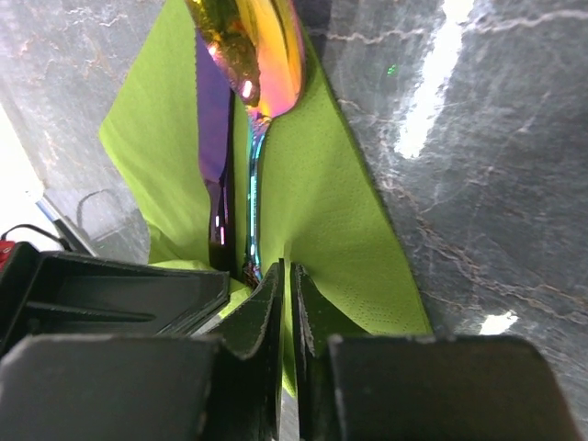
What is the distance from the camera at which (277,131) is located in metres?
0.120

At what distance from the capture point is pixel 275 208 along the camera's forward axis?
140 mm

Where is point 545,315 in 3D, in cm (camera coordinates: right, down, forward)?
(6.2, 2.3, 8.8)

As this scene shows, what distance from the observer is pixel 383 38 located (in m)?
0.082

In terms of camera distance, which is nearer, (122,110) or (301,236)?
(301,236)

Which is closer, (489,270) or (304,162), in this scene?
(489,270)

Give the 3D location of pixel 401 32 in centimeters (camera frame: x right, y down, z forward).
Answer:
(2.4, -4.2, 7.9)

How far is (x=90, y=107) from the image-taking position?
234mm

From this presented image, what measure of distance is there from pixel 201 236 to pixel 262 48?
0.421 feet

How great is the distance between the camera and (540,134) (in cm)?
7.0

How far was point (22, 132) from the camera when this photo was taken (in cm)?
43.1

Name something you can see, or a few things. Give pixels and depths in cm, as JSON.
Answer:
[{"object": "spoon", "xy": [262, 47], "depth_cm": 9.5}]

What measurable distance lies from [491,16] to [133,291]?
160mm

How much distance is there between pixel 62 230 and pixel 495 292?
0.608 meters

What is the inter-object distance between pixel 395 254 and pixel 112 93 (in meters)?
0.179

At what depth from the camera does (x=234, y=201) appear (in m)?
0.158

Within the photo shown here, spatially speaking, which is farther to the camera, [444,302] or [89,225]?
[89,225]

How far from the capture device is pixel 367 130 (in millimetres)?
97
